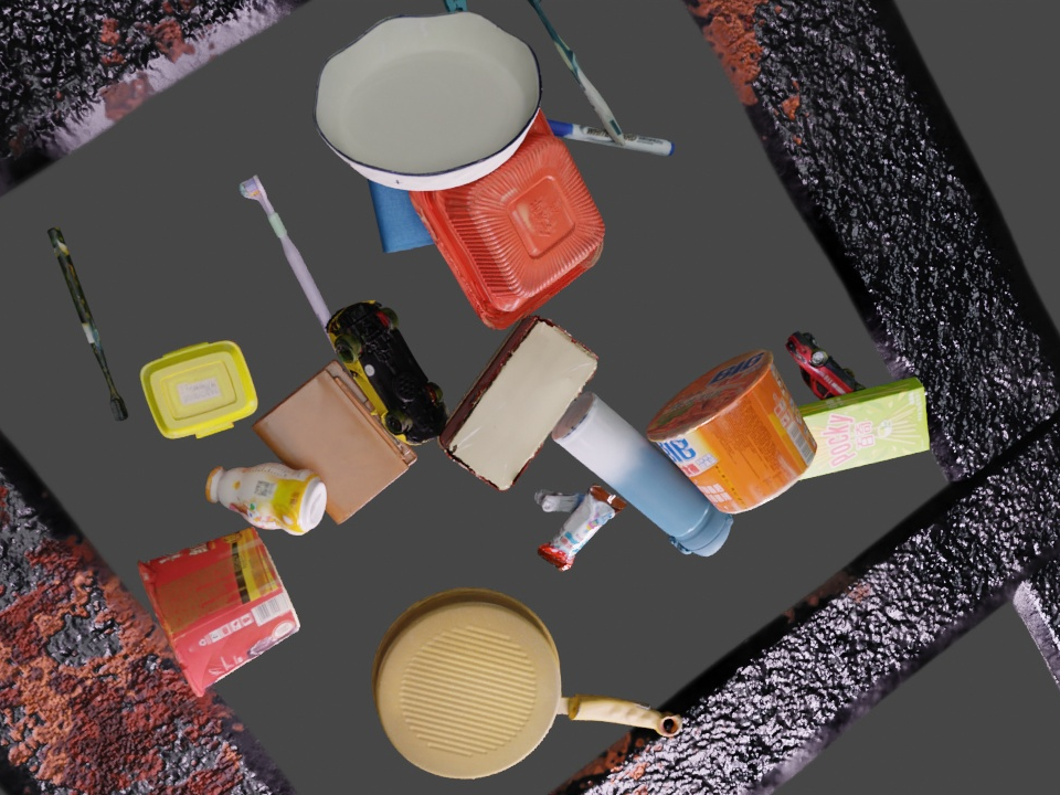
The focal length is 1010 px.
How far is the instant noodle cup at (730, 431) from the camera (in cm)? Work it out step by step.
Edge pixels: (646, 437), (771, 353)
Real size across the line of sight ~ 15.3 cm
Size in the image = sqrt((771 - 646)**2 + (437 - 353)**2) = 151 px
Distance = focal length * real size / size in the image = 1010 * 15.3 / 151 = 102.3 cm
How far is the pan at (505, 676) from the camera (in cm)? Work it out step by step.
Edge pixels: (421, 769), (673, 714)
Real size across the line of sight ~ 27.5 cm
Size in the image = sqrt((673 - 421)**2 + (769 - 714)**2) = 258 px
Distance = focal length * real size / size in the image = 1010 * 27.5 / 258 = 107.7 cm
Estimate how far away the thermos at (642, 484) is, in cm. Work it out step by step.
Edge pixels: (566, 410), (722, 546)
Real size across the line of sight ~ 21.8 cm
Size in the image = sqrt((722 - 566)**2 + (546 - 410)**2) = 207 px
Distance = focal length * real size / size in the image = 1010 * 21.8 / 207 = 106.4 cm
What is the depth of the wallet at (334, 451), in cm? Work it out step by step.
Edge pixels: (293, 392), (379, 494)
Real size across the line of sight ~ 13.1 cm
Size in the image = sqrt((379 - 293)**2 + (494 - 392)**2) = 133 px
Distance = focal length * real size / size in the image = 1010 * 13.1 / 133 = 99.5 cm
